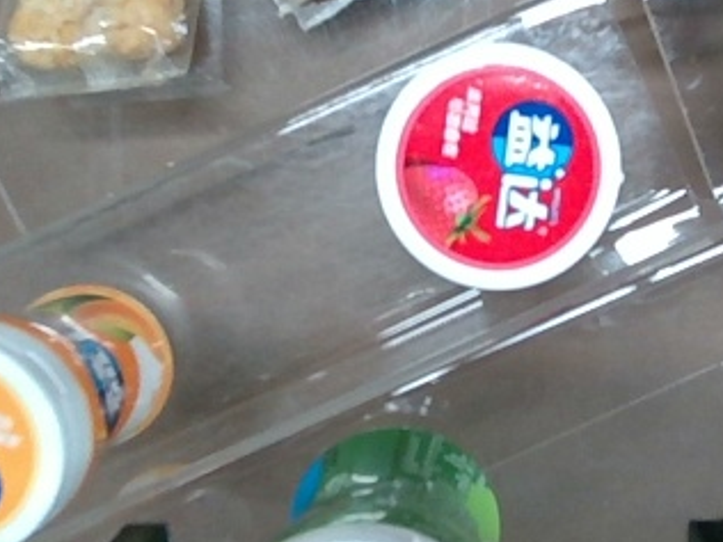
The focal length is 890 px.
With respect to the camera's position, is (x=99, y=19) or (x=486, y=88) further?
(x=99, y=19)

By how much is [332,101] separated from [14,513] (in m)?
0.201

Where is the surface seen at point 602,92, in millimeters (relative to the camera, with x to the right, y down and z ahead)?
(97, -72, 342)

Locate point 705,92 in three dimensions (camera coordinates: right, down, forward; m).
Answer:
(0.139, -0.072, 0.338)

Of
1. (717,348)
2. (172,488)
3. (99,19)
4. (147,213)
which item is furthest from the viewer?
(147,213)

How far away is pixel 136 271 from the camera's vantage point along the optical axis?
38.0cm

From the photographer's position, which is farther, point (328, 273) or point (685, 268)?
point (328, 273)

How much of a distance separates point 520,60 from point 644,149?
174 millimetres

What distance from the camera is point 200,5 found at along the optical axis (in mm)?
353

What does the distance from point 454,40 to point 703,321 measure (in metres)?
0.154

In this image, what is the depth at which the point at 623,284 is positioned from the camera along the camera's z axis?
0.711 feet

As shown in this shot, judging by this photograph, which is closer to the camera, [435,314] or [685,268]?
[685,268]

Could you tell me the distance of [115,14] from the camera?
314 mm

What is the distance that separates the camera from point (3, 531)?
21.6cm

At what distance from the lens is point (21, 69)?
32.5 centimetres

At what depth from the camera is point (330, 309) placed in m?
0.370

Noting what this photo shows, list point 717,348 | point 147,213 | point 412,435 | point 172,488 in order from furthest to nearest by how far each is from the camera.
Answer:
point 147,213, point 717,348, point 172,488, point 412,435

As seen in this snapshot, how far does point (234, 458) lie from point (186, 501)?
0.060 ft

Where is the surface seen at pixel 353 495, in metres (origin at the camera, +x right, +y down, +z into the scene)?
(-0.001, 0.044, 0.176)

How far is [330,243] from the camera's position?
1.203 feet

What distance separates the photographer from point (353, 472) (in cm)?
19.9

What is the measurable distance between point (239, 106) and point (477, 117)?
0.193m

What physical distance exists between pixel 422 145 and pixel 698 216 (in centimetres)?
19.4
